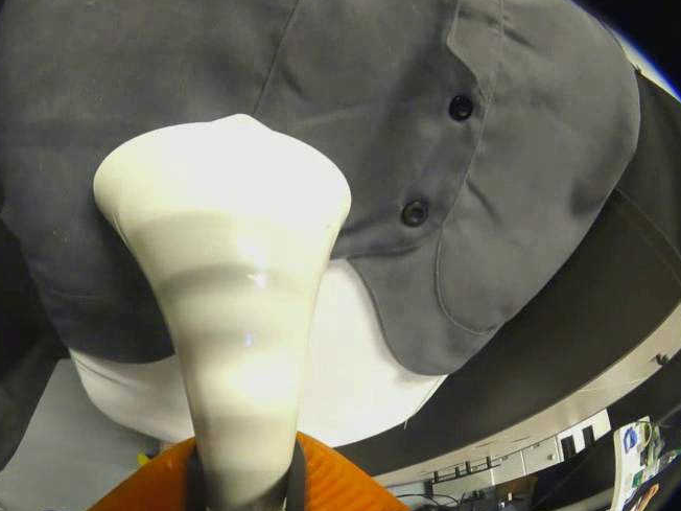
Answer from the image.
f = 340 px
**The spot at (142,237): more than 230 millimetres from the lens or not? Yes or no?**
no

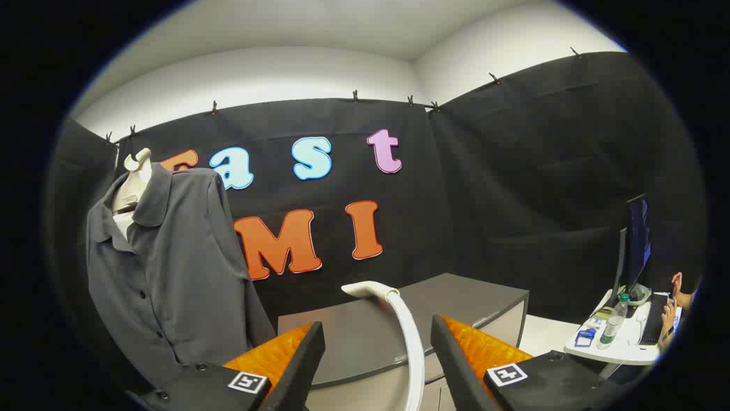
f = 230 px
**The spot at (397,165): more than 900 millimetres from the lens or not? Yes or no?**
yes

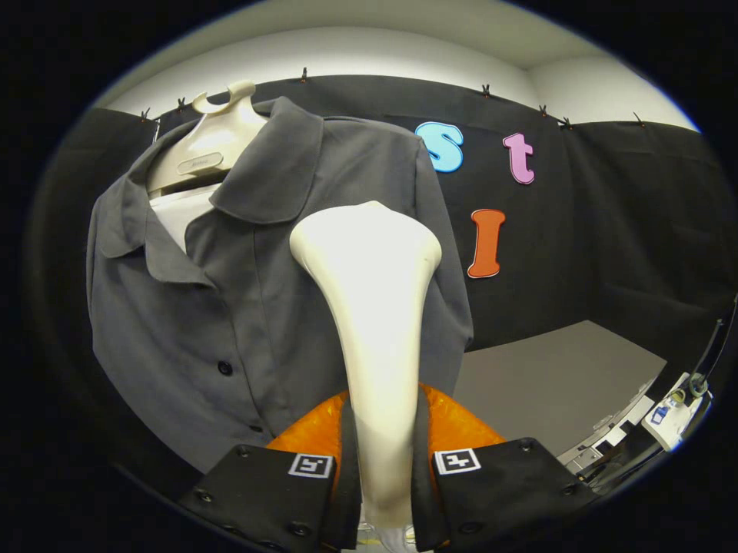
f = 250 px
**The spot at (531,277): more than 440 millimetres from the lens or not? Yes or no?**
yes

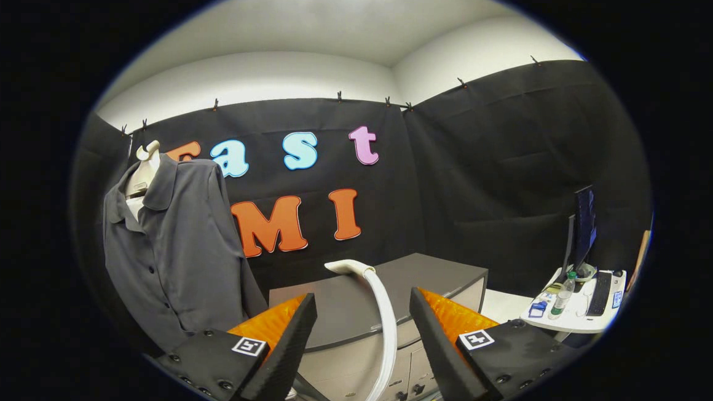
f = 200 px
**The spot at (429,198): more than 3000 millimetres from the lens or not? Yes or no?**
no

